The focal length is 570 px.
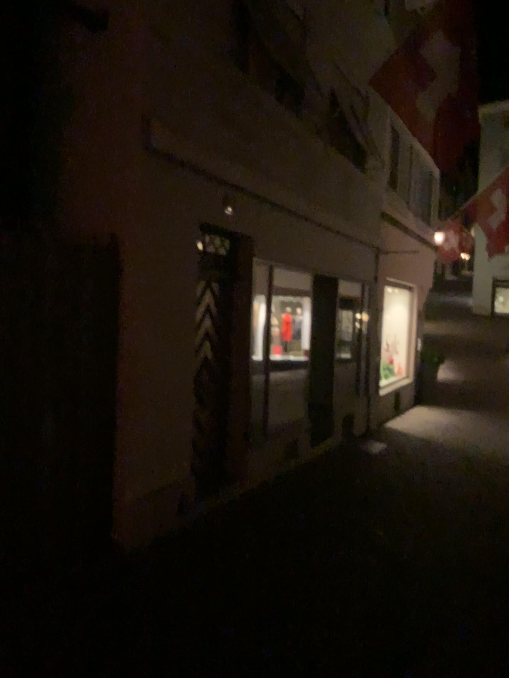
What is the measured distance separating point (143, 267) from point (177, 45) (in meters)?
1.74

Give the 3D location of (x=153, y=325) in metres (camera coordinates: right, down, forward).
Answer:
(-0.72, -0.04, 4.13)

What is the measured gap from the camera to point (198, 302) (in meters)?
4.73

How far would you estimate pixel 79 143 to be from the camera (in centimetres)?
407

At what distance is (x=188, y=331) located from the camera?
460 cm

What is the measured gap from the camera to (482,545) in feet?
14.9

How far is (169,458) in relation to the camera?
445 cm

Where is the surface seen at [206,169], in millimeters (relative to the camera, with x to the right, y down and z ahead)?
(-374, -1299, 4570)

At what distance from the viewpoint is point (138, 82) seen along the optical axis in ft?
12.7

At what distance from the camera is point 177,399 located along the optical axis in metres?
4.52

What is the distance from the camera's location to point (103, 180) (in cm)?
400

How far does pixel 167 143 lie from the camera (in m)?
4.12

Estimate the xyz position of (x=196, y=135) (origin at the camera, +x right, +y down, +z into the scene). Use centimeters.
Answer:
(-45, -153, 445)

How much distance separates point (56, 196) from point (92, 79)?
0.86 meters
